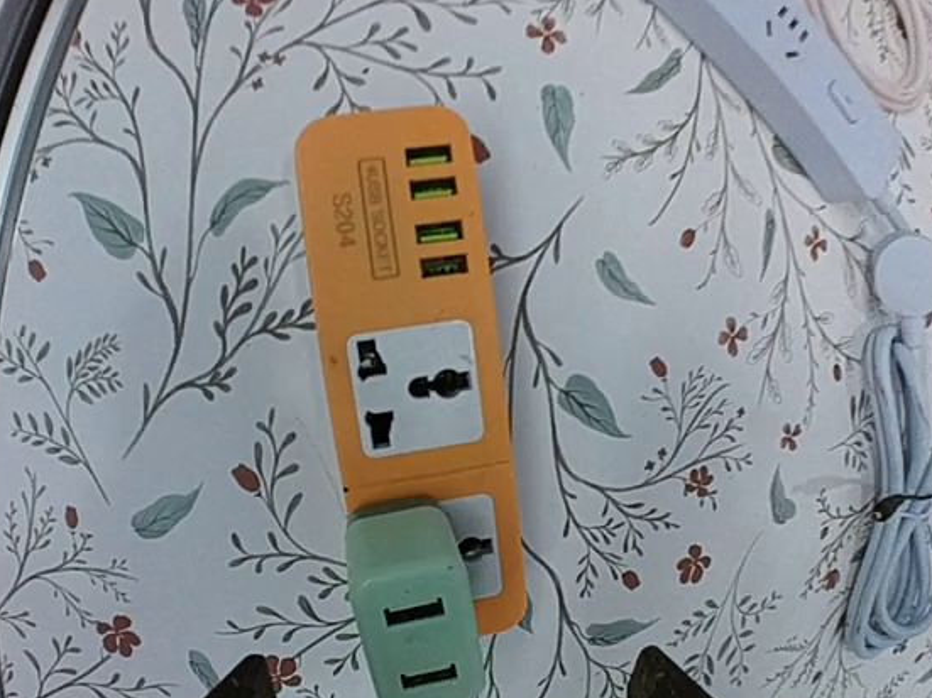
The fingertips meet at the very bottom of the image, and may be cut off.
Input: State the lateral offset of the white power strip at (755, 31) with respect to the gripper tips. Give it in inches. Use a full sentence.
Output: The lateral move that lines the hand up with the white power strip at (755, 31) is 4.5 in right.
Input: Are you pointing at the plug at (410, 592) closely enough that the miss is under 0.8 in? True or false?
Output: true
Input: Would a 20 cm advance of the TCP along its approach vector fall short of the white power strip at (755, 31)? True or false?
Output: false
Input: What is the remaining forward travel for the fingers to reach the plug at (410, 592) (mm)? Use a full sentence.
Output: Along where the gripper points, the separation between its tips and the plug at (410, 592) is 24 mm.
